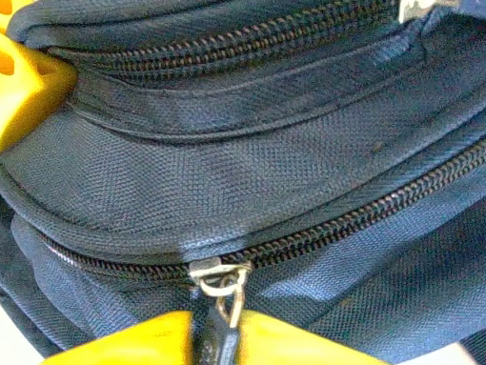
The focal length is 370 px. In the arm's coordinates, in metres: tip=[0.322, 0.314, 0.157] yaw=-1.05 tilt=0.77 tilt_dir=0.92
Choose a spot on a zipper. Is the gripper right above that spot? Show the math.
Zipper: at (288, 248)
Going straight down, the gripper lands at: (214, 330)
Error right in the image ≈ 0.019 m
Error up in the image ≈ 0.020 m
Image right, in the arm's axes = (cos(yaw), sin(yaw)) = (cos(-1.05), sin(-1.05)) = (0.498, -0.867)
Image up, in the arm's axes = (-sin(yaw), cos(yaw)) = (0.867, 0.498)
Move = error right × image right + error up × image up = 0.019 × (0.498, -0.867) + 0.020 × (0.867, 0.498) = (0.027, -0.007) m
Target = tip + move = (0.322, 0.314) + (0.027, -0.007) = (0.349, 0.307) m
Distance to move = √(0.027² + (-0.007)²) = 0.028 m
Lined up (within 0.02 m)? 0.028 ≥ 0.02, so no
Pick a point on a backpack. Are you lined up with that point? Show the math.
Backpack: at (304, 125)
Going straight down, the gripper lands at: (214, 330)
Error right in the image ≈ 0.025 m
Error up in the image ≈ 0.051 m
Image right, in the arm's axes = (cos(yaw), sin(yaw)) = (cos(-1.05), sin(-1.05)) = (0.498, -0.867)
Image up, in the arm's axes = (-sin(yaw), cos(yaw)) = (0.867, 0.498)
Move = error right × image right + error up × image up = 0.025 × (0.498, -0.867) + 0.051 × (0.867, 0.498) = (0.057, 0.004) m
Target = tip + move = (0.322, 0.314) + (0.057, 0.004) = (0.379, 0.318) m
Distance to move = √(0.057² + 0.004²) = 0.057 m
Lined up (within 0.02 m)? 0.057 ≥ 0.02, so no
